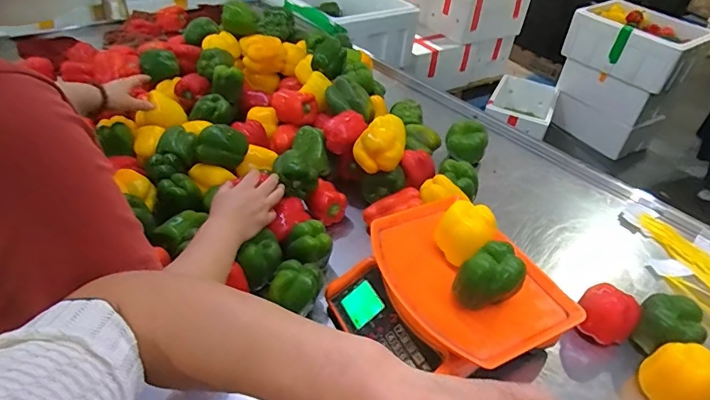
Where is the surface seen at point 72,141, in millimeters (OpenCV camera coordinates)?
(-209, -43, 341)

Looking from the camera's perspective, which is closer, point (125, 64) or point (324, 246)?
point (324, 246)

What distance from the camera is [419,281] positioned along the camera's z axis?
678 mm

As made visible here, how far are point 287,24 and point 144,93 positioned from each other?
21.00 inches

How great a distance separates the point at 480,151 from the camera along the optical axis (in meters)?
1.097

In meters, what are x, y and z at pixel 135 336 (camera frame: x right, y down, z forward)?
(-0.145, 0.090, 0.306)

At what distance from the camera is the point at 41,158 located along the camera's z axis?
12.67 inches

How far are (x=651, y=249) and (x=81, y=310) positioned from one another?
39.52 inches

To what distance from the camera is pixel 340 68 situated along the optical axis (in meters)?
1.160

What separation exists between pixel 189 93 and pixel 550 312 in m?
0.973

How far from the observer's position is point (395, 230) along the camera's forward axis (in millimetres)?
746

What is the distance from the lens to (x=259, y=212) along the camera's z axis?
29.35 inches

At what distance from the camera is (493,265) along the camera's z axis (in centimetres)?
58.3

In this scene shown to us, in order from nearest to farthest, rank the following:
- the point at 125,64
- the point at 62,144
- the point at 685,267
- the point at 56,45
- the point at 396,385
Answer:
the point at 396,385 → the point at 62,144 → the point at 685,267 → the point at 125,64 → the point at 56,45

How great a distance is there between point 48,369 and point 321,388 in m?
0.151

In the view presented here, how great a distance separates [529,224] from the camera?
969mm

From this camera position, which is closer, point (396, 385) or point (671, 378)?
point (396, 385)

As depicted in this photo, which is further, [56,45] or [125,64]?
[56,45]

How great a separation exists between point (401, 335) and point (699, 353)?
1.339ft

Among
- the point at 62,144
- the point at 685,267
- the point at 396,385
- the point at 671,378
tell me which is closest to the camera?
the point at 396,385

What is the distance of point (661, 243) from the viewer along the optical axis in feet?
3.117

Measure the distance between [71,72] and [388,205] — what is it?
962 mm

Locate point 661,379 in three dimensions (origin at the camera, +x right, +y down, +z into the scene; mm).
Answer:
(434, 253, 652)
